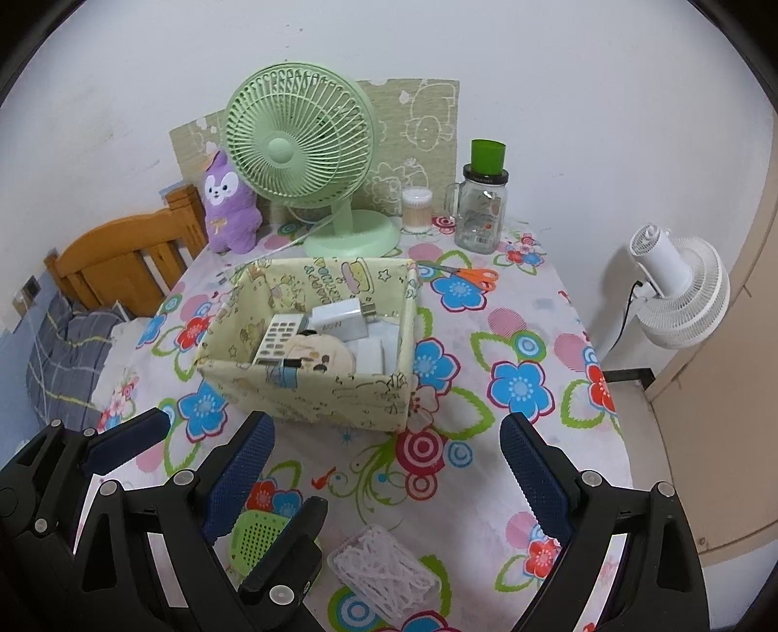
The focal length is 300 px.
Sweeping the green perforated gadget farther from the cotton-swab jar: fingers go on which side of the green perforated gadget, right or left, in the camera view? right
After mirroring the image top-to-bottom, which would appear higher, the green cup or the green perforated gadget? the green perforated gadget
If the camera had to dodge the green perforated gadget, which way should it dodge, left or right? right
Compared with the cotton-swab jar, does the green perforated gadget need the focus ring turned more toward infinity? no
